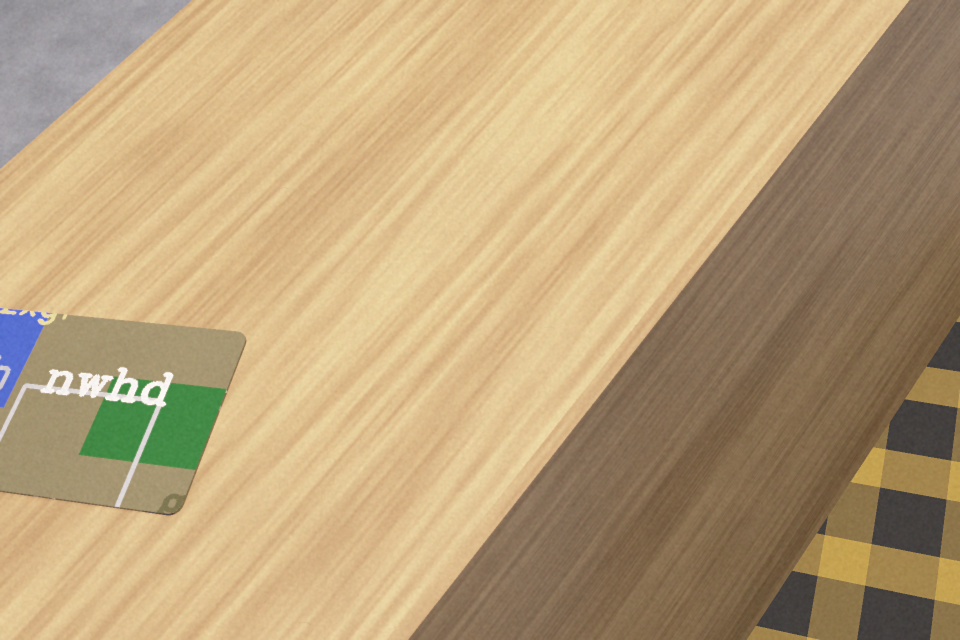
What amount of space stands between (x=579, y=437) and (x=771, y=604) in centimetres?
31.3

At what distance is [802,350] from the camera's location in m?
0.444

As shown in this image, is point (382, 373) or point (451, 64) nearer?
point (382, 373)

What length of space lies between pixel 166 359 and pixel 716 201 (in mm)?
151

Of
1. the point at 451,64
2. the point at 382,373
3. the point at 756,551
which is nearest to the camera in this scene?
the point at 382,373

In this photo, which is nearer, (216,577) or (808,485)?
(216,577)

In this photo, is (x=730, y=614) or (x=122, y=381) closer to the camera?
(x=122, y=381)

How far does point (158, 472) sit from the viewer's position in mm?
319

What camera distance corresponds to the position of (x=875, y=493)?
24.09 inches

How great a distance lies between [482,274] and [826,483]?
29.3 centimetres

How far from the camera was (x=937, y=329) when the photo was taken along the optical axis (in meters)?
0.628

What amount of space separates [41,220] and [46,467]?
8.7 cm

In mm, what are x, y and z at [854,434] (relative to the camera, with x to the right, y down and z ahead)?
(168, 51, 576)

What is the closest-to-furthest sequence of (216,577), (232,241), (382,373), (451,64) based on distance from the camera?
(216,577), (382,373), (232,241), (451,64)

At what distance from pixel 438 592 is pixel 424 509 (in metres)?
0.021

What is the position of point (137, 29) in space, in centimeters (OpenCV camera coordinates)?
(-54.1, -45.9, 203.3)

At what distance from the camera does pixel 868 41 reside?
0.365 m

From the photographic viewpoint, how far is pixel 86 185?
1.258 ft

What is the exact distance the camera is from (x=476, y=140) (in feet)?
1.207

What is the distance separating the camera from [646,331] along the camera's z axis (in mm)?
320

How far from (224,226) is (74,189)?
5.3 cm

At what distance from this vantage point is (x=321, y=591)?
0.293m

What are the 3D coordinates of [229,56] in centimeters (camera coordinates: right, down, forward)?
(-7.9, -8.3, 40.7)
